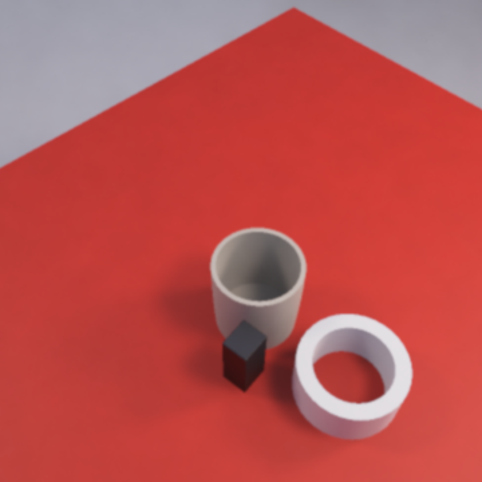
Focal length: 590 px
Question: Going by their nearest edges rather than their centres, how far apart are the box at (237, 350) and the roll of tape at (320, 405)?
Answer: approx. 1.1 inches

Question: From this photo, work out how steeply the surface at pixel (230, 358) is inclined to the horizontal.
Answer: approx. 89°

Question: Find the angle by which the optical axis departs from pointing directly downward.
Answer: approx. 38°

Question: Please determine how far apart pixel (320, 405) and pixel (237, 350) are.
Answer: approx. 3.4 inches

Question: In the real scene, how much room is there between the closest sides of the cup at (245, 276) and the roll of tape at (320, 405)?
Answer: approx. 0.9 inches

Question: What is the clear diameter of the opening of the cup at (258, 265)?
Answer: approx. 3.2 inches

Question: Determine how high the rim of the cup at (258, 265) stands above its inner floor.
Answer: approx. 3.4 inches

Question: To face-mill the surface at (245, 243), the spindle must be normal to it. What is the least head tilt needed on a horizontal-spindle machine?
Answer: approx. 0°

